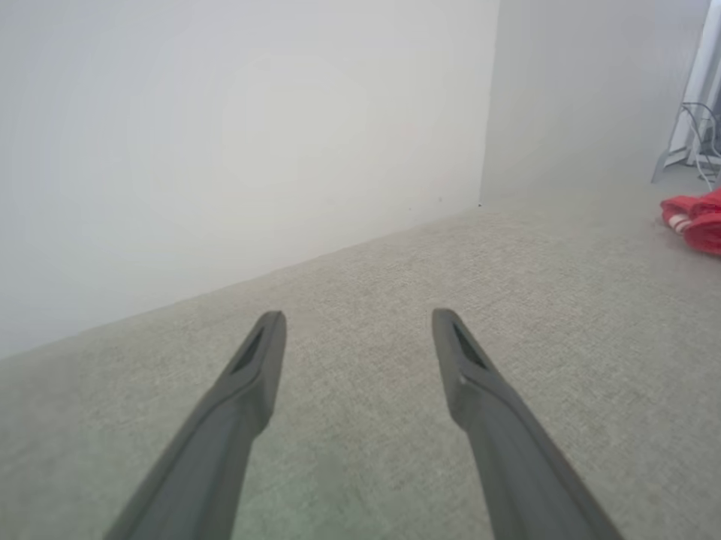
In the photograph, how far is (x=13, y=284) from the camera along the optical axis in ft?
1.07

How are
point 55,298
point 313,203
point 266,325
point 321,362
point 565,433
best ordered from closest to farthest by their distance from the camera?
point 266,325, point 565,433, point 321,362, point 55,298, point 313,203

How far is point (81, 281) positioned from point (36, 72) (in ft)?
0.61

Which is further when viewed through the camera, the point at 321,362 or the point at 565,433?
the point at 321,362

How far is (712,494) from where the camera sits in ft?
0.40

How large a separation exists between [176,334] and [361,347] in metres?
0.12

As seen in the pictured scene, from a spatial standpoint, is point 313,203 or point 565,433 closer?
point 565,433

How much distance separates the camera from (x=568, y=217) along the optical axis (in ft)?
1.18

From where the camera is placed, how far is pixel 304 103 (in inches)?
16.26

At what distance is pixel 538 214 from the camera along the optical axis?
1.239 feet

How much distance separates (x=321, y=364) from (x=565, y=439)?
0.11 m

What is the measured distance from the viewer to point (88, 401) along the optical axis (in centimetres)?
19.2

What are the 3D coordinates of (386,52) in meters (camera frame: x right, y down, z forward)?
(0.032, -0.269, 0.443)

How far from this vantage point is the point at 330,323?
0.23 metres

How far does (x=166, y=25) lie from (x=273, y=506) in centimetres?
36.8

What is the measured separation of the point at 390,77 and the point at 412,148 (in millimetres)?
103

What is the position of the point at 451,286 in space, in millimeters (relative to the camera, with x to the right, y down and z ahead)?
(64, 11, 257)

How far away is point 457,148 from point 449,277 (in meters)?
0.38

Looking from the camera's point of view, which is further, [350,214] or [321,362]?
[350,214]

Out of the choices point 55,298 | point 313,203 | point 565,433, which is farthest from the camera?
point 313,203

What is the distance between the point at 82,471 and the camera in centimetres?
15.3

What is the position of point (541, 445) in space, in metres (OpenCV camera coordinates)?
(0.032, 0.031, 0.066)

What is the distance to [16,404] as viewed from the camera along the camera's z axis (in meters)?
0.20
